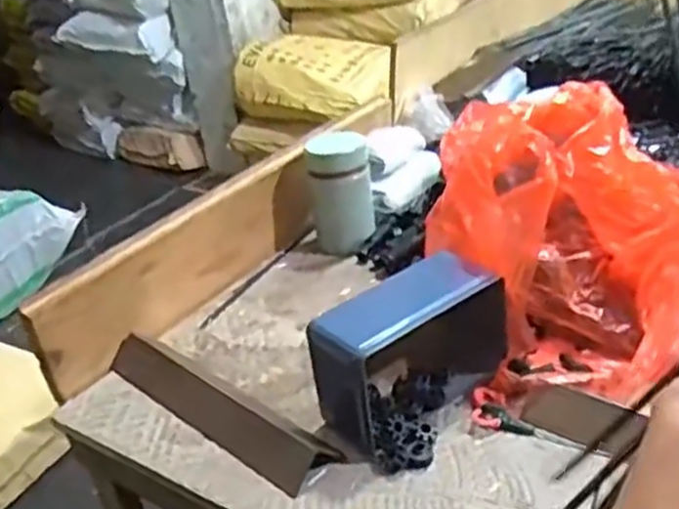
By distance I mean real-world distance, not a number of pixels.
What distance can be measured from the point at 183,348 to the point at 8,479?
1288 mm

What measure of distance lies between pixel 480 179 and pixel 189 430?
31.1 centimetres

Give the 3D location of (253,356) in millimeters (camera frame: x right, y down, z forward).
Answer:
(-77, 92, 690)

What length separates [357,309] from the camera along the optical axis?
0.553m

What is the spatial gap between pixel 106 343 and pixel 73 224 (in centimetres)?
206.5

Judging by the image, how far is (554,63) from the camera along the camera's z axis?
109.5 centimetres

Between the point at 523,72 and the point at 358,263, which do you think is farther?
the point at 523,72

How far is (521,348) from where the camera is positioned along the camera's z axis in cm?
59.9

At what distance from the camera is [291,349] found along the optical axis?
691 mm

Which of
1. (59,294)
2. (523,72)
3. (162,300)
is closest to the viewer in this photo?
(59,294)

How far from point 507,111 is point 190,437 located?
370 mm

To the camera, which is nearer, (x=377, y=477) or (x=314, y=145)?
(x=377, y=477)

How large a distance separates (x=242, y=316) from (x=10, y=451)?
1293mm

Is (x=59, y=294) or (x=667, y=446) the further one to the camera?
(x=59, y=294)

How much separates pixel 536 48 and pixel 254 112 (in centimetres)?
189.6

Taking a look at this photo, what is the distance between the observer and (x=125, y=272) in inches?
26.88

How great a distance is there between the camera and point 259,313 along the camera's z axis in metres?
0.752

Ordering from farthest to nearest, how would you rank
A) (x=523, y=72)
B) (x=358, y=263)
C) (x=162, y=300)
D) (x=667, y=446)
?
(x=523, y=72)
(x=358, y=263)
(x=162, y=300)
(x=667, y=446)

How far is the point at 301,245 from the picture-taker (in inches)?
33.98

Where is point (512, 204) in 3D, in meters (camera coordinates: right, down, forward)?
(0.131, -0.038, 0.572)

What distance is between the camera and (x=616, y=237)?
62.8cm

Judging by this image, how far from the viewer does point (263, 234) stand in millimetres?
829

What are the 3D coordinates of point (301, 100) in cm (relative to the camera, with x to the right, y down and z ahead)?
(-13.9, -56.8, 281.6)
